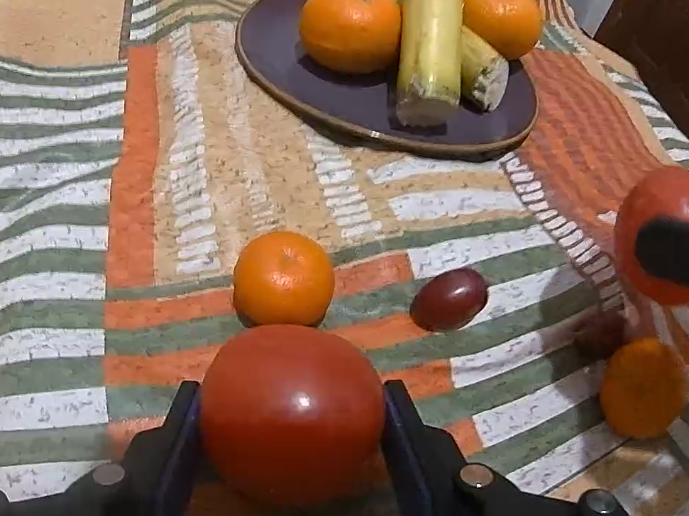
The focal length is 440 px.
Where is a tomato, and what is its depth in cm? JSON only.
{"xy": [291, 404], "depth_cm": 9.3}
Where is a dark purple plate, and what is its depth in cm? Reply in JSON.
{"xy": [358, 106], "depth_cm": 22.1}
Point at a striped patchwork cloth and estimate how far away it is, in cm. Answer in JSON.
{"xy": [0, 273], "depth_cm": 15.1}
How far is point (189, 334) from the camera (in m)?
0.149
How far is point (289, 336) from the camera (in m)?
0.107
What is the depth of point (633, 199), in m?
0.103
